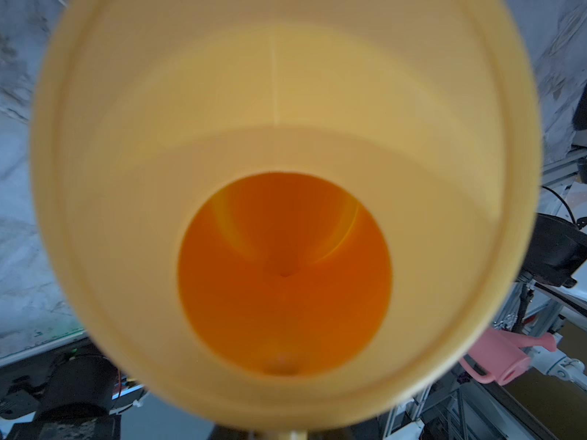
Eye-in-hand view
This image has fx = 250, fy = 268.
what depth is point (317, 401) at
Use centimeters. Around 5.0cm.
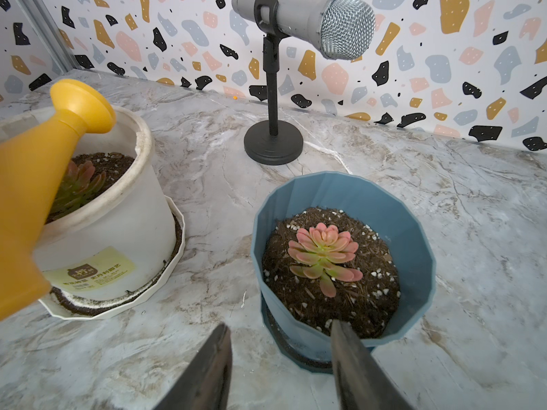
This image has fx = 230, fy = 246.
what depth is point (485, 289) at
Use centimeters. Around 27.5cm.
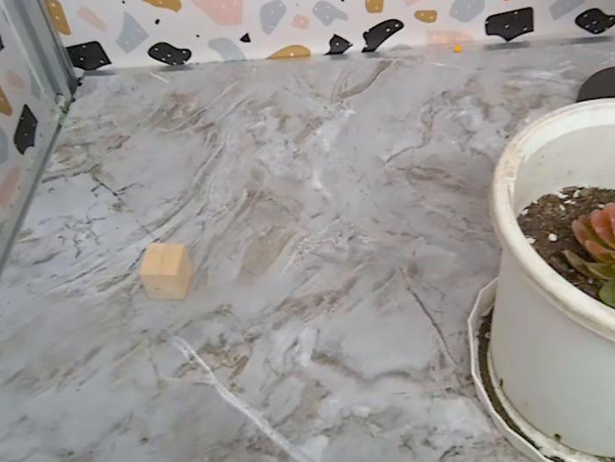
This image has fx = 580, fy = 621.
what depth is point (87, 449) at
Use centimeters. Around 37.8cm.
